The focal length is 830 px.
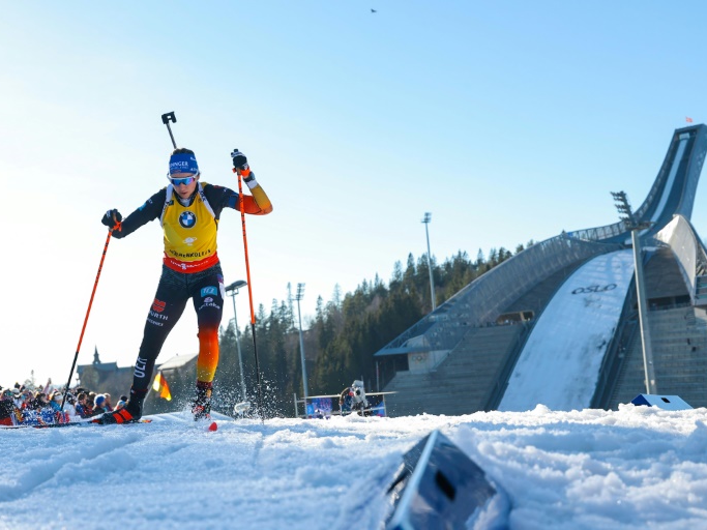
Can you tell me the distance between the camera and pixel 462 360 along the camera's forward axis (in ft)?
130

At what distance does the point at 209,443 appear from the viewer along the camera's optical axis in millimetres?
3904

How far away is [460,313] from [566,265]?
12554 mm

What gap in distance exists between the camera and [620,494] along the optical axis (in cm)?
239

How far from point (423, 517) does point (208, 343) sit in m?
4.90

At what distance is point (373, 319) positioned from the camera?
60.8 metres

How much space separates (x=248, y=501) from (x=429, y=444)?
674 mm

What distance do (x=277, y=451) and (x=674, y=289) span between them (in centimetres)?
4345

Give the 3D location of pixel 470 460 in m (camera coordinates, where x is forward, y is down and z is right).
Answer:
(2.21, 0.52, 0.31)

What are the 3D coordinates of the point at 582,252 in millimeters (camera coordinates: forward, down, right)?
(52708, -816, 14439)

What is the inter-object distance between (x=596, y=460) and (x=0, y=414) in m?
11.4

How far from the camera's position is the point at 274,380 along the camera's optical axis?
215ft

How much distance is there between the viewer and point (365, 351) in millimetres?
58369

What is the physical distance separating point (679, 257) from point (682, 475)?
141 ft

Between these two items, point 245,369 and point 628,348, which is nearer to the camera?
point 628,348

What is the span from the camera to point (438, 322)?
1624 inches

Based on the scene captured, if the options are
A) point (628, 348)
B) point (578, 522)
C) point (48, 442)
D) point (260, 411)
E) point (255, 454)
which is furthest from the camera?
point (628, 348)

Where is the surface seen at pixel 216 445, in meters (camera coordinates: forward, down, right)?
(3.80, 0.83, -0.63)

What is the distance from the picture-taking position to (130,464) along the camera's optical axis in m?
3.42

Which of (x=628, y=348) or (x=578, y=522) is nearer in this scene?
(x=578, y=522)

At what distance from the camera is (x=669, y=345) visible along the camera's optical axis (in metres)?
36.4

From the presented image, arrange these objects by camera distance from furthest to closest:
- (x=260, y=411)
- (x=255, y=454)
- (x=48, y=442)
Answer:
(x=260, y=411) > (x=48, y=442) > (x=255, y=454)

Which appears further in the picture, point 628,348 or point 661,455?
point 628,348
